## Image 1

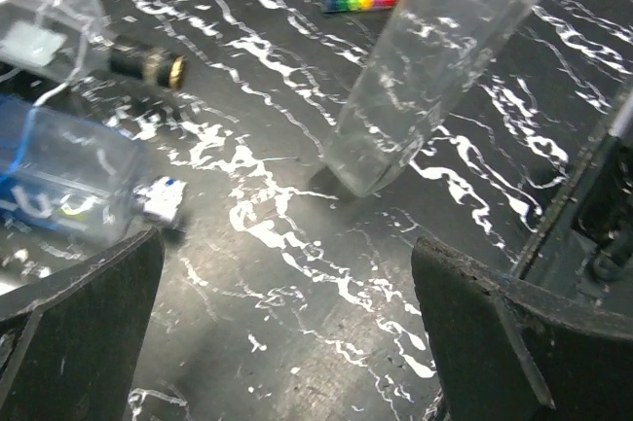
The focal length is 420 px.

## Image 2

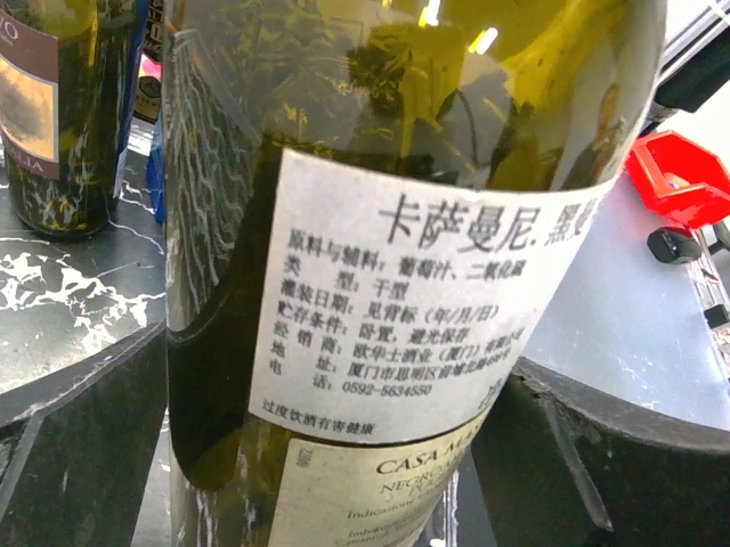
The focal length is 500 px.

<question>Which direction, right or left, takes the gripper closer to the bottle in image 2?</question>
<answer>left</answer>
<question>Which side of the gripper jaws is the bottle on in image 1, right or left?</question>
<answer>left</answer>
